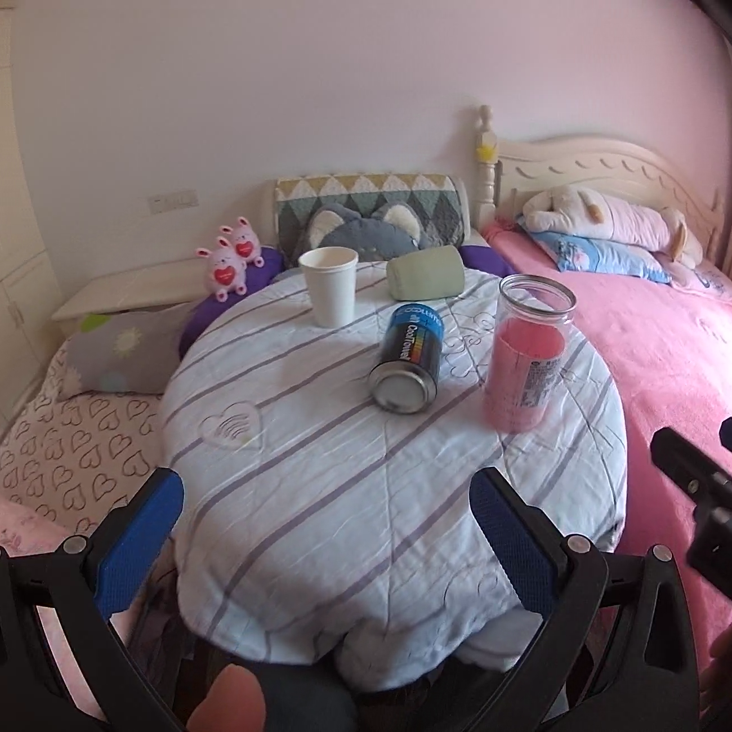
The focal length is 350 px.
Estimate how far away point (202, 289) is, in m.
1.203
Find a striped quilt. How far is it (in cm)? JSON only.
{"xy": [326, 530], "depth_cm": 24.1}
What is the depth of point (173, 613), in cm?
58.9
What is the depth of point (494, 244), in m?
1.115
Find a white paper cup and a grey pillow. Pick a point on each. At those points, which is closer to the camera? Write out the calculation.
White paper cup: pixel (339, 285), depth ≈ 41.5 cm
Grey pillow: pixel (126, 352), depth ≈ 104.1 cm
Compare the depths: 41.5 < 104.1
Closer: white paper cup
